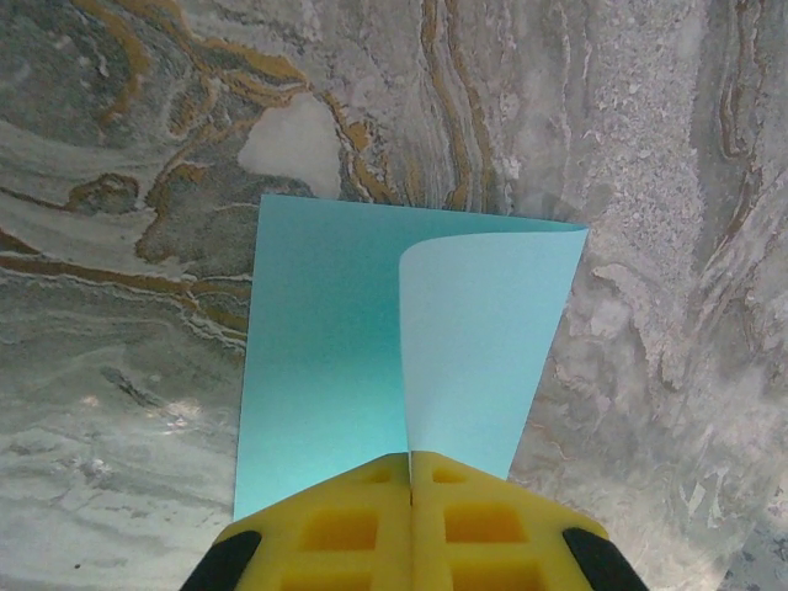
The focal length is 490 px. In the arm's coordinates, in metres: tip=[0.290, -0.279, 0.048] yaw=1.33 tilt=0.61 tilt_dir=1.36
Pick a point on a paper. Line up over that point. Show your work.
Paper: pixel (324, 382)
Where the gripper would land: (331, 396)
Offset right in the picture ≈ -0.001 m
Offset up in the picture ≈ 0.005 m
Picture right, in the arm's axes = (cos(yaw), sin(yaw)) = (cos(1.33), sin(1.33)) = (0.238, 0.971)
Picture up, in the arm's axes = (-sin(yaw), cos(yaw)) = (-0.971, 0.238)
Move = offset right × picture right + offset up × picture up = -0.001 × (0.238, 0.971) + 0.005 × (-0.971, 0.238) = (-0.005, 0.000) m
New position = tip + move = (0.290, -0.279) + (-0.005, 0.000) = (0.285, -0.279) m
Distance to move = √((-0.005)² + 0.000²) = 0.005 m
Lined up before the move (within 0.02 m)? 0.005 < 0.02, so yes
